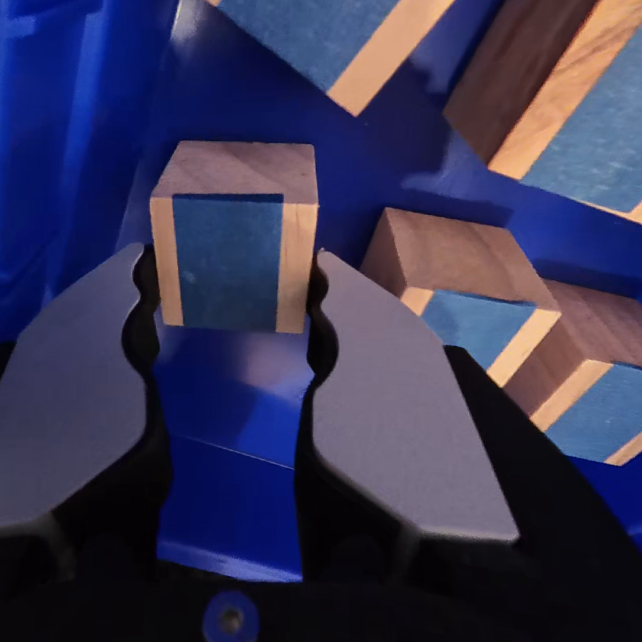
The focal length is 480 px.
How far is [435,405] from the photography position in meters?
0.085

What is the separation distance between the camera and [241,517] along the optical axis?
212 mm

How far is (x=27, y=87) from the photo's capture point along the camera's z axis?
0.058 metres

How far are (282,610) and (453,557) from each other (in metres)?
0.024

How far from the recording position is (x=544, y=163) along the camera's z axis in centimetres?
10.4

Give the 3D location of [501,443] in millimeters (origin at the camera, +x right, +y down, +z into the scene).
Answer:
(26, 18, 81)

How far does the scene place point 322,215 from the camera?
0.151 m

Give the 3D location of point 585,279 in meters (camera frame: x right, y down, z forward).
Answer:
(0.083, -0.015, 0.174)

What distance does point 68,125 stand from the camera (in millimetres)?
77

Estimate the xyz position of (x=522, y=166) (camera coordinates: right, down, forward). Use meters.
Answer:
(0.039, -0.032, 0.104)

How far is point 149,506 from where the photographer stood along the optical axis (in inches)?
2.81

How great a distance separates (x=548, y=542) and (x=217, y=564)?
0.550 feet

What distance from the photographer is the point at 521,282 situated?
13.4cm

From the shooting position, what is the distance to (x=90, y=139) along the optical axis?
85 mm
